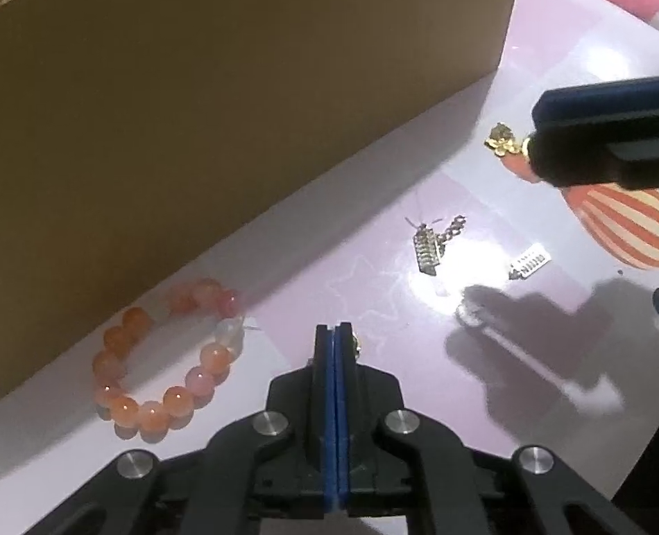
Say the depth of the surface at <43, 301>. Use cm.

11.4 cm

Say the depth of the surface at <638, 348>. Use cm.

13.2 cm

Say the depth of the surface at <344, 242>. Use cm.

15.9 cm

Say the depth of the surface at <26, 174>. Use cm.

8.2 cm

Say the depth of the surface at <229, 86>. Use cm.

10.7 cm

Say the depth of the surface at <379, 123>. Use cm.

17.3 cm

